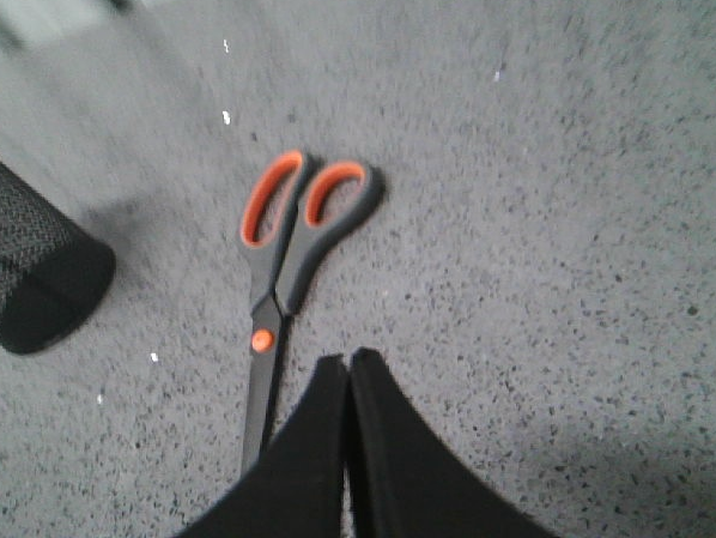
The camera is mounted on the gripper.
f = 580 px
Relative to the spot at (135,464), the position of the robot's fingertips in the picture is higher.
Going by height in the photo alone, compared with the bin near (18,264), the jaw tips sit lower.
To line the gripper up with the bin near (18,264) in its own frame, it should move 175 millimetres left and 52 millimetres down.
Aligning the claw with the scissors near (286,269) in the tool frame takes 30 millimetres left and 43 millimetres down.
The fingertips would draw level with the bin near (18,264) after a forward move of 193 millimetres.
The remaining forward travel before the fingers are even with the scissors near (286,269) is 163 millimetres.
